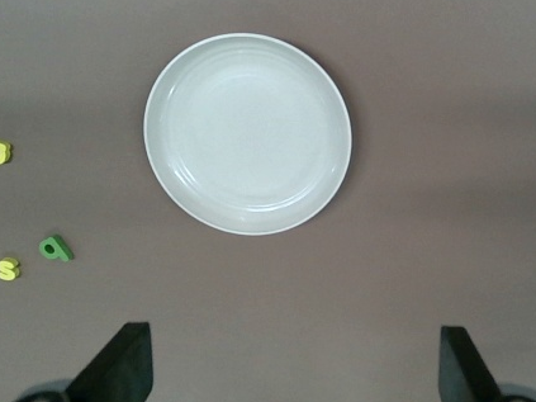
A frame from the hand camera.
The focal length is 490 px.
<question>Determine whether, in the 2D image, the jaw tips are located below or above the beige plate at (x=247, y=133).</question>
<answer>below</answer>
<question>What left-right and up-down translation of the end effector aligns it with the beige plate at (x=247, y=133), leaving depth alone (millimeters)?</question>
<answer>70 left, then 46 up</answer>
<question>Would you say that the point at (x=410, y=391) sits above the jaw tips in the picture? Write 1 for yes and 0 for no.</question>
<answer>0</answer>
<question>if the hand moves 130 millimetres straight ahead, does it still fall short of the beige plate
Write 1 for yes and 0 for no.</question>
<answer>1</answer>
